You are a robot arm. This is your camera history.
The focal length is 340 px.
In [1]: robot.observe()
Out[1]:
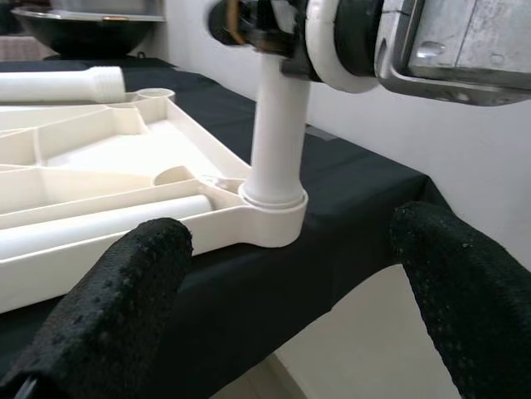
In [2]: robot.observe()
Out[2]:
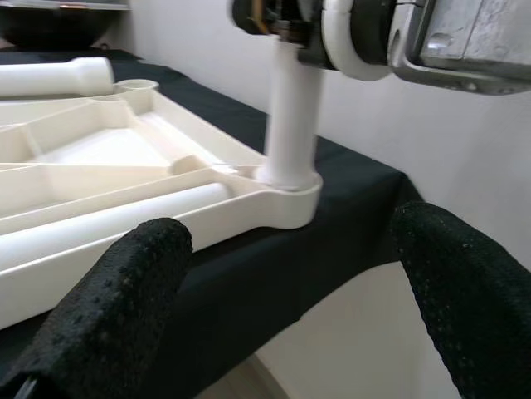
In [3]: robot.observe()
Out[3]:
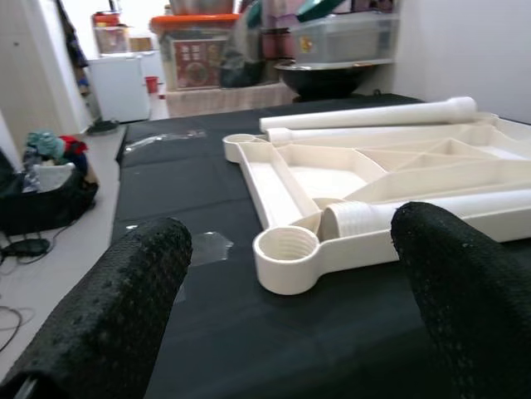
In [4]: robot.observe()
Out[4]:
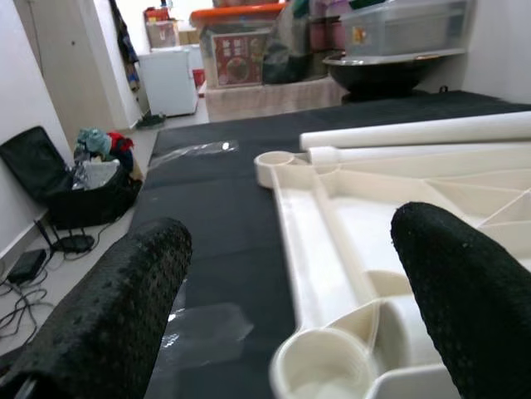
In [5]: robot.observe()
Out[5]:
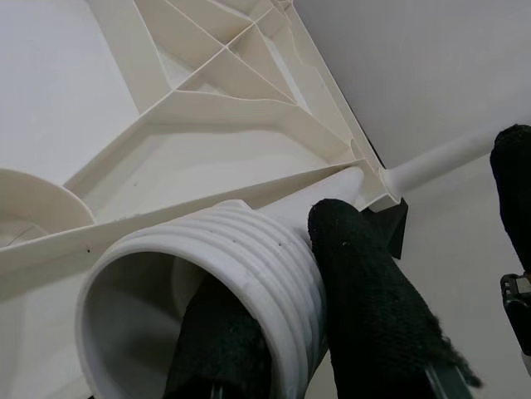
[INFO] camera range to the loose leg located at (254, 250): 0.064 metres
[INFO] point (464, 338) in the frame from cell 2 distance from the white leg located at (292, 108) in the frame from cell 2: 0.200 metres
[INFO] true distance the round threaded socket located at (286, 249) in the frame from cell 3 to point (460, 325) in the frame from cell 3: 0.204 metres
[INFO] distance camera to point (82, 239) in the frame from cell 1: 0.200 metres
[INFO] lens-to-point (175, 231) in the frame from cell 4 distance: 0.092 metres
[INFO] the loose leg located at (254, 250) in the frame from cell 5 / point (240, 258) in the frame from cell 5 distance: 0.004 metres
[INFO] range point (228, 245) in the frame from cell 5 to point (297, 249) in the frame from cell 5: 0.018 metres
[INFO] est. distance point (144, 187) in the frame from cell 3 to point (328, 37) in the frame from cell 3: 0.759 metres
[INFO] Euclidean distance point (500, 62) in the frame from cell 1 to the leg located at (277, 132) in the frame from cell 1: 0.138 metres
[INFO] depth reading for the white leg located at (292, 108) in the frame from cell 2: 0.243 metres
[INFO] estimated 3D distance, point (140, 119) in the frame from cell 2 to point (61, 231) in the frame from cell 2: 0.263 metres
